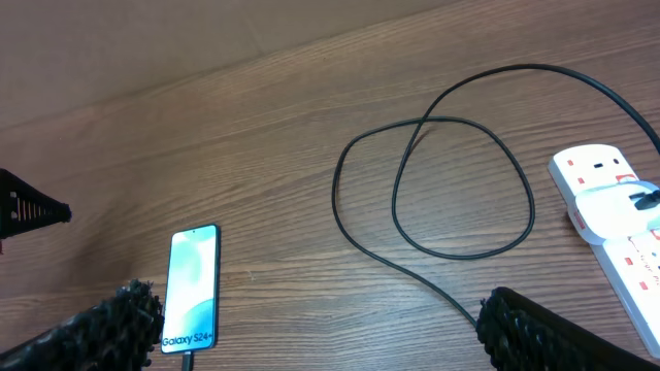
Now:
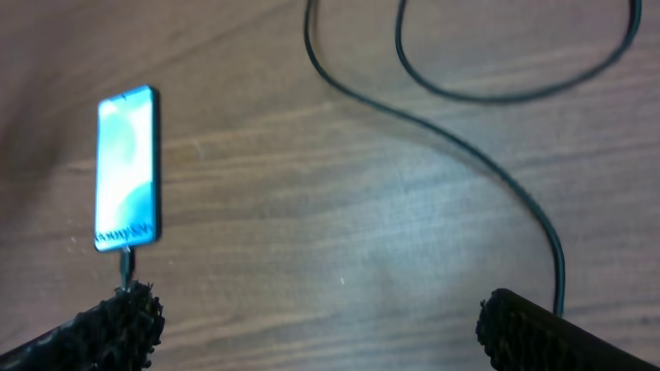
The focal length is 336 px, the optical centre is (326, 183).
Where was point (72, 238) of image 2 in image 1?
hidden
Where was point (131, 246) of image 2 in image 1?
[192, 350]
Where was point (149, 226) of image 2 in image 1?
[208, 334]
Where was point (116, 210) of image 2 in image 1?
[181, 320]
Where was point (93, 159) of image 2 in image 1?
[164, 276]
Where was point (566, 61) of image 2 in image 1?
[497, 235]
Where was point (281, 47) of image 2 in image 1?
[313, 205]
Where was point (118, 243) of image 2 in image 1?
[181, 347]
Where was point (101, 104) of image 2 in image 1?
[175, 235]
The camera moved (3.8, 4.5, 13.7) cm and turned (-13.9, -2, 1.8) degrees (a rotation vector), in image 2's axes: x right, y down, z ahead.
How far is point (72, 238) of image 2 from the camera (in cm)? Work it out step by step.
In image 1: hidden, so can't triangulate
Estimated depth ~ 34.0 cm
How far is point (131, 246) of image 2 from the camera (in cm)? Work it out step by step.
In image 1: (192, 350)
Lens distortion: small
Without the rotation = (192, 350) rotated by (13.9, 2, -1.8) degrees = (220, 260)
Disparity in x = 220 - 131 = 89 px
Pixels from centre = 220 - 326 = -106 px
Depth = (focal length * move right - pixels from centre * move ahead) / disparity = (336 * 3.8 - (-106) * 13.7) / 89 = (1276.8 - (-1452.2)) / 89 = 2729 / 89 = 30.7 cm
